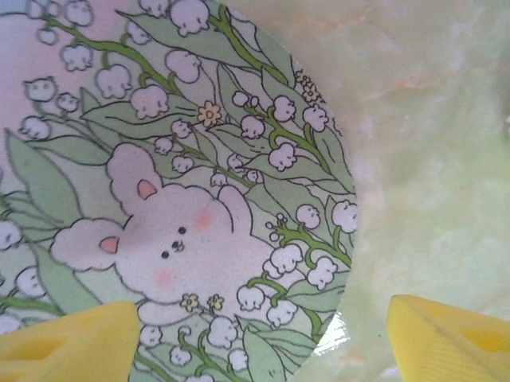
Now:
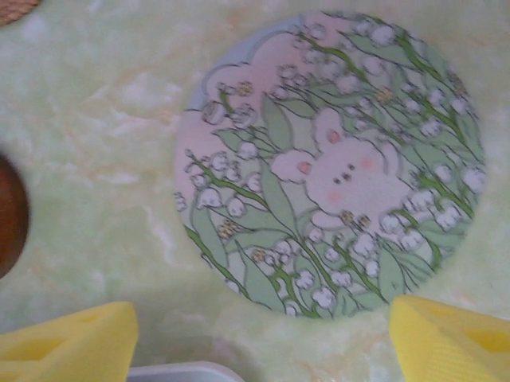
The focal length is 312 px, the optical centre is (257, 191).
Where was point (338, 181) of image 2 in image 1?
[166, 255]
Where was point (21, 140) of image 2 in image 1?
out of view
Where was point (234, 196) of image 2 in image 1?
[3, 312]
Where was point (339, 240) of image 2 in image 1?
[185, 335]
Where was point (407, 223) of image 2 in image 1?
[272, 292]
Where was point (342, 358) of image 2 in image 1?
out of view
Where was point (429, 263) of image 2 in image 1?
[309, 334]
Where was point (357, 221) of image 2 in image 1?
[206, 304]
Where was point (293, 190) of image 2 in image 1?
[100, 281]
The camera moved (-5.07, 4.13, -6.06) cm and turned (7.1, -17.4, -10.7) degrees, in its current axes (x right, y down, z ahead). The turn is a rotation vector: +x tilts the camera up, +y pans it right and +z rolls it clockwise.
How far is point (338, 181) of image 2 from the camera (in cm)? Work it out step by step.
Match in image 1: (166, 255)
Lens distortion: small
With the camera's turn undone = (166, 255) rotated by (-7.1, 17.4, 10.7) degrees = (248, 283)
Shift in y = 283 - 181 = 102 px
Pixels from centre = 283 - 191 = 92 px
Depth = (focal length · move down - pixels from centre · move ahead) / shift = (312 · 4.13 - 92 · (-6.06)) / 102 = (1288.56 - (-557.52)) / 102 = 1846.08 / 102 = 18.1 cm
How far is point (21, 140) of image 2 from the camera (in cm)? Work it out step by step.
Match in image 1: out of view, so can't triangulate
Depth by eye ≈ 22.1 cm
